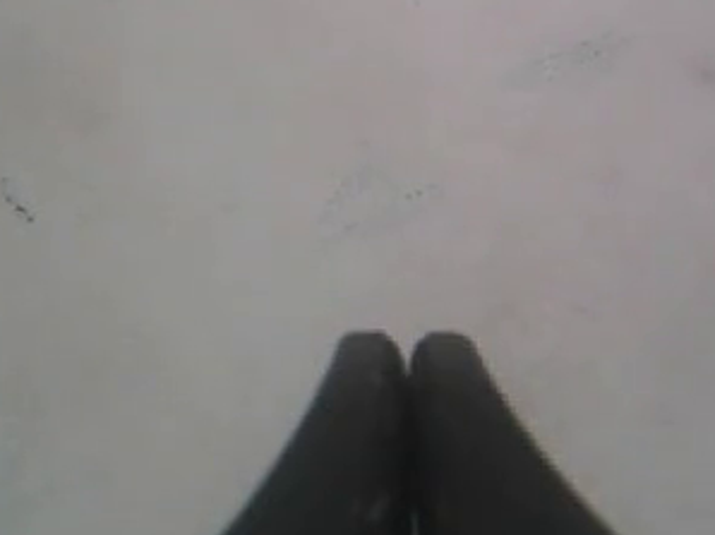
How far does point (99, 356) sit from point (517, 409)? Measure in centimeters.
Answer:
Approximately 10.0 cm
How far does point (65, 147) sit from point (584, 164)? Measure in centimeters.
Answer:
Approximately 13.7 cm
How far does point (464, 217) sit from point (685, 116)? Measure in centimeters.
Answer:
Approximately 6.3 cm
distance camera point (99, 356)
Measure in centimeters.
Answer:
Approximately 29.0 cm
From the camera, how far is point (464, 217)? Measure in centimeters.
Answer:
Approximately 29.4 cm
